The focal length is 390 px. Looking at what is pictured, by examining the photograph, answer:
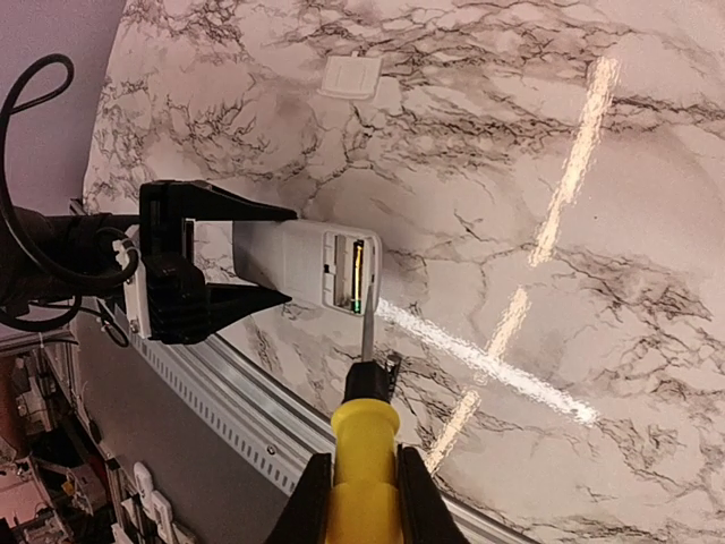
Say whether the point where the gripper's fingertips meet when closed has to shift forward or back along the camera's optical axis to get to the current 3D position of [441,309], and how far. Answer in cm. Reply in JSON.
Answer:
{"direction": "forward", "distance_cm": 16.9}

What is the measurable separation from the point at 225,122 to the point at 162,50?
0.629 ft

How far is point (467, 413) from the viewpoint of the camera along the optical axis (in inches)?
10.25

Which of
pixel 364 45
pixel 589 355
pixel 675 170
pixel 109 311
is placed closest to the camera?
pixel 675 170

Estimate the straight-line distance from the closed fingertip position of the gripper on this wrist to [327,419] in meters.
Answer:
0.251

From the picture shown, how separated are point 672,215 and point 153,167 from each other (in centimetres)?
51.6

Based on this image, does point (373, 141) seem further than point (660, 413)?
Yes

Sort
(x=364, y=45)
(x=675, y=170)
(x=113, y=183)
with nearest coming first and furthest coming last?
(x=675, y=170) → (x=364, y=45) → (x=113, y=183)

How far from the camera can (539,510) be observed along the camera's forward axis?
235 mm

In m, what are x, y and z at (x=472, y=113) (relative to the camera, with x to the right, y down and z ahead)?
(0.078, -0.101, 0.234)

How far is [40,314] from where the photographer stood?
25.04 inches

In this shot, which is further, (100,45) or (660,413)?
(100,45)

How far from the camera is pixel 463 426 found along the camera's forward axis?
263 mm

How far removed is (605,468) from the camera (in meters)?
0.208

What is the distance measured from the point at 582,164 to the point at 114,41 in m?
0.684

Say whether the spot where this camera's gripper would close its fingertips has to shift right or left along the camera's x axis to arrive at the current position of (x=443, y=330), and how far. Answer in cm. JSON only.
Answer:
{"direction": "right", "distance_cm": 6.0}

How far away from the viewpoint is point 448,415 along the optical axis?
26.8cm

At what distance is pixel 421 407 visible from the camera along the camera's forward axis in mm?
279

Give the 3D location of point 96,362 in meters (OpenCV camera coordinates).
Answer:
(-0.492, 0.178, 0.623)

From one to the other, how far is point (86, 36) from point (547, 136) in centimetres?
70.9

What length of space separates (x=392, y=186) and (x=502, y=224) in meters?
0.082

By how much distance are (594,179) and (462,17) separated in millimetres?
141

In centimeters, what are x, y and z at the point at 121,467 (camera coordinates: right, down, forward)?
(-49.3, 42.1, 65.5)

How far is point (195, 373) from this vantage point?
42.8 centimetres

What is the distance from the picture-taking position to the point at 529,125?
0.708 ft

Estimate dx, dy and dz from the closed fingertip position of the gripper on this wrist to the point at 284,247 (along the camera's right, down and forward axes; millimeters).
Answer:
(-48, -65, 165)

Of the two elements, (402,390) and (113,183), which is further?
(113,183)
